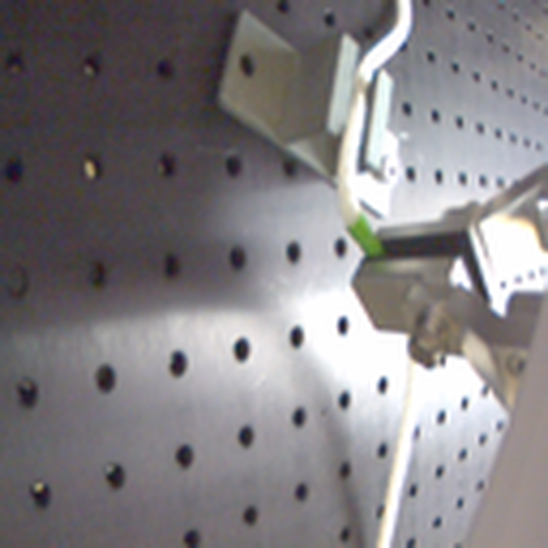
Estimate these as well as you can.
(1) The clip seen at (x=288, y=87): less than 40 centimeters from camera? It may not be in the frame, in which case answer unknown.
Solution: Yes
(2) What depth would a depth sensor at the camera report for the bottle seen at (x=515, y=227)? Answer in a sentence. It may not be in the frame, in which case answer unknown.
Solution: unknown
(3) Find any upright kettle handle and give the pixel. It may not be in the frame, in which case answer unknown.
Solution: unknown
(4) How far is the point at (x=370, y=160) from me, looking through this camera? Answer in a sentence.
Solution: The depth is 15.4 centimeters.
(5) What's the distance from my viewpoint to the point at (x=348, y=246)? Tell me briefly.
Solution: Roughly 18.8 centimeters from the viewpoint.
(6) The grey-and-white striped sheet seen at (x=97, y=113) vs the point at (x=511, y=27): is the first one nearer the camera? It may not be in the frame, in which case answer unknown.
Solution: unknown
